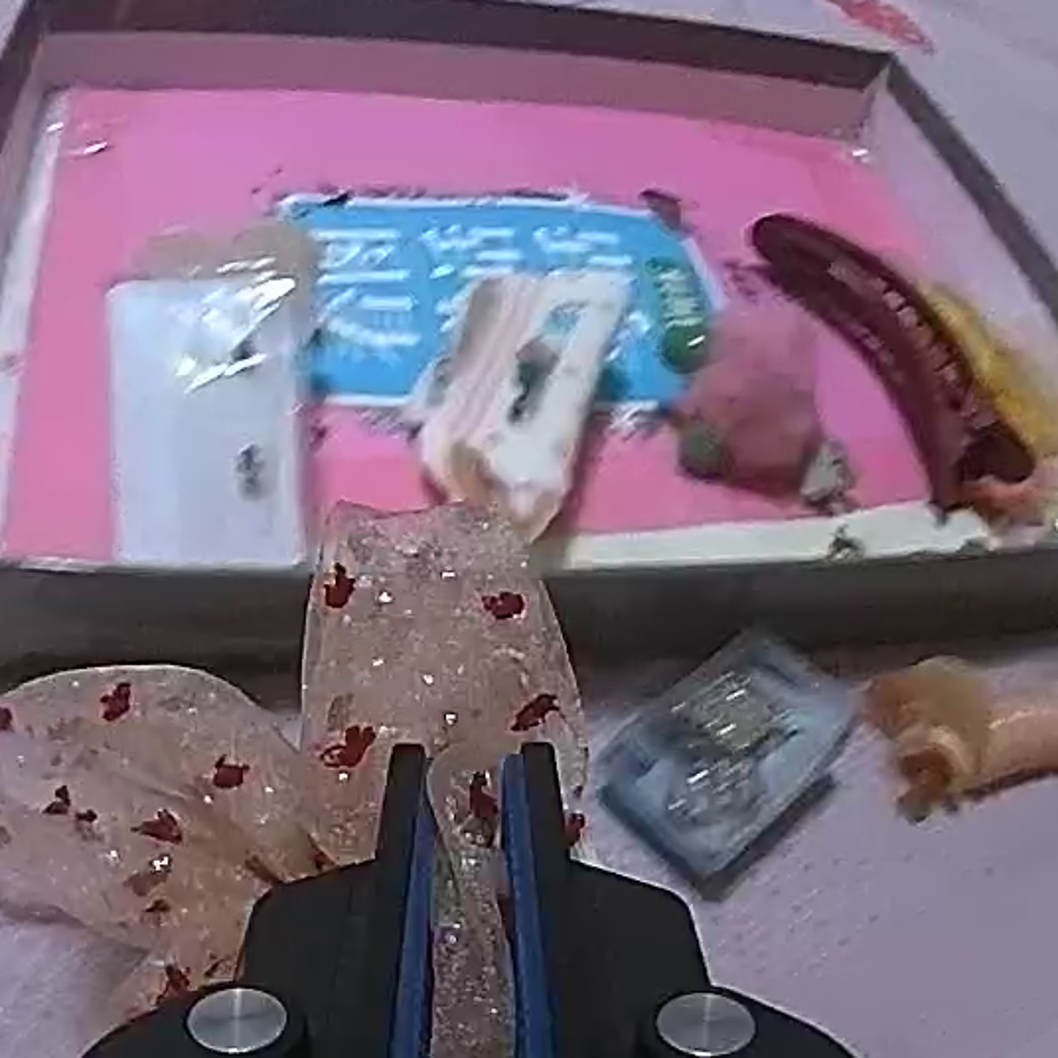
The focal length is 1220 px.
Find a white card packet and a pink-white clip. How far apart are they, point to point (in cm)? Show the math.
White card packet: at (198, 405), depth ~ 25.3 cm
Pink-white clip: at (524, 405), depth ~ 26.6 cm
Gap across the image ~ 6.9 cm
Depth gap = 26.6 - 25.3 = 1.3 cm
Distance = sqrt(gap across the image**2 + depth gap**2) = sqrt(6.9**2 + 1.3**2) = 7.0 cm
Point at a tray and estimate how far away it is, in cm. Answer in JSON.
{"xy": [861, 593], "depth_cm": 25.0}
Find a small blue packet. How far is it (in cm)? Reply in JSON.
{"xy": [721, 768], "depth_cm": 23.0}
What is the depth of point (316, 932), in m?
0.091
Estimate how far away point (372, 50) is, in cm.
38.1
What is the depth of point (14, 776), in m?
0.154
